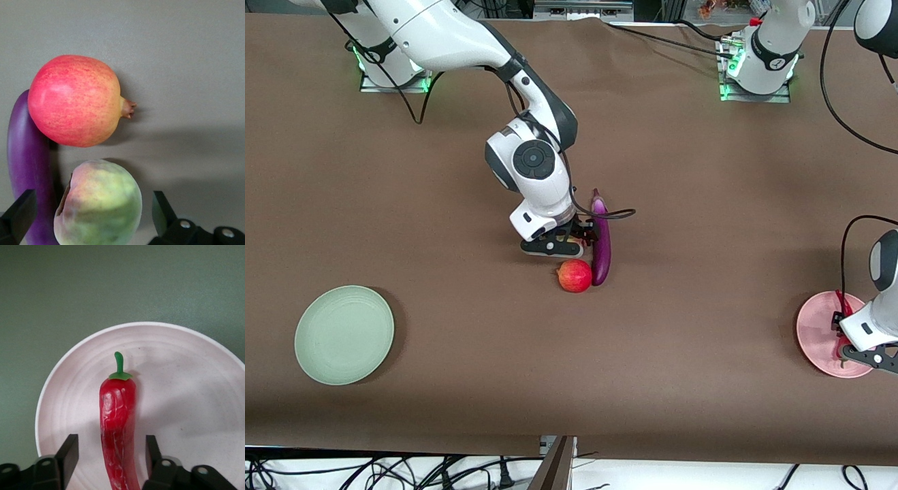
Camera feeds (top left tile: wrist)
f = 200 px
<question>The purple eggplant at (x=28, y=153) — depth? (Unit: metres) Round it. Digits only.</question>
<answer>0.17</answer>
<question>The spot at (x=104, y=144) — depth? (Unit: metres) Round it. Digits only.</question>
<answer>0.21</answer>
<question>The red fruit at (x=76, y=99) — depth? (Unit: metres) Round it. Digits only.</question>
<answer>0.14</answer>
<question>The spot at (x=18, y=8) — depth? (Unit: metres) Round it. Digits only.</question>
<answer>0.20</answer>
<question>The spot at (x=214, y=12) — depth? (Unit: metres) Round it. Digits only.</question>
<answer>0.19</answer>
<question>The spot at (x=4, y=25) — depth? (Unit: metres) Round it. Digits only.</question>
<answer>0.21</answer>
